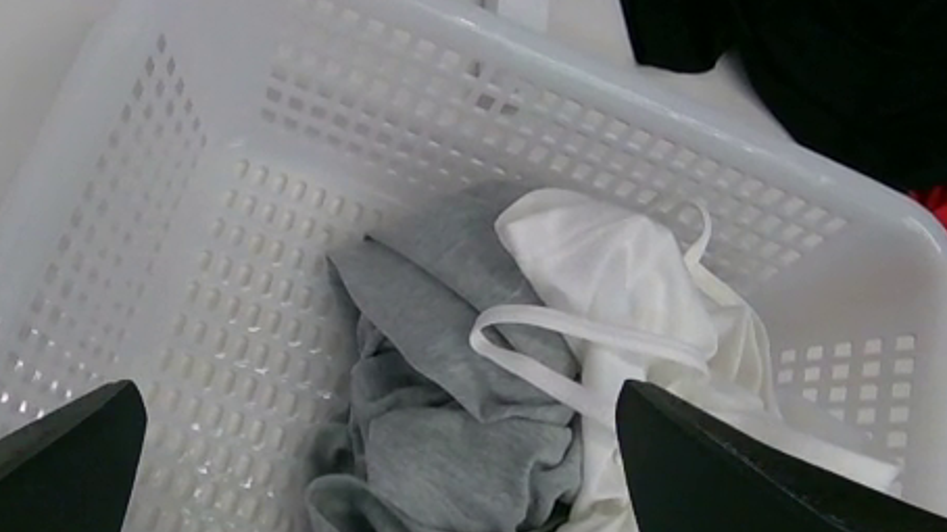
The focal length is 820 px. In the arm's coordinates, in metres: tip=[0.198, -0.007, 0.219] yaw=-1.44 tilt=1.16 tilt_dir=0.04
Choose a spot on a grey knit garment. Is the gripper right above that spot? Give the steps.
Grey knit garment: pixel (449, 468)
Going straight down, the gripper lands at: (286, 470)
Error right in the image ≈ 0.052 m
Error up in the image ≈ -0.004 m
Image right, in the arm's axes = (cos(yaw), sin(yaw)) = (cos(-1.44), sin(-1.44)) = (0.130, -0.991)
Image up, in the arm's axes = (-sin(yaw), cos(yaw)) = (0.991, 0.130)
Move = error right × image right + error up × image up = 0.052 × (0.130, -0.991) + (-0.004) × (0.991, 0.130) = (0.003, -0.052) m
Target = tip + move = (0.198, -0.007) + (0.003, -0.052) = (0.201, -0.059) m
Distance to move = √(0.003² + (-0.052)²) = 0.052 m
Lined up (within 0.02 m)? 0.052 ≥ 0.02, so no
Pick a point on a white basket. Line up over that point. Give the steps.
White basket: pixel (272, 97)
Going straight down, the gripper lands at: (286, 470)
Error right in the image ≈ -0.014 m
Error up in the image ≈ 0.156 m
Image right, in the arm's axes = (cos(yaw), sin(yaw)) = (cos(-1.44), sin(-1.44)) = (0.130, -0.991)
Image up, in the arm's axes = (-sin(yaw), cos(yaw)) = (0.991, 0.130)
Move = error right × image right + error up × image up = -0.014 × (0.130, -0.991) + 0.156 × (0.991, 0.130) = (0.153, 0.034) m
Target = tip + move = (0.198, -0.007) + (0.153, 0.034) = (0.351, 0.027) m
Distance to move = √(0.153² + 0.034²) = 0.157 m
Lined up to begin with (within 0.02 m)? 0.157 ≥ 0.02, so no
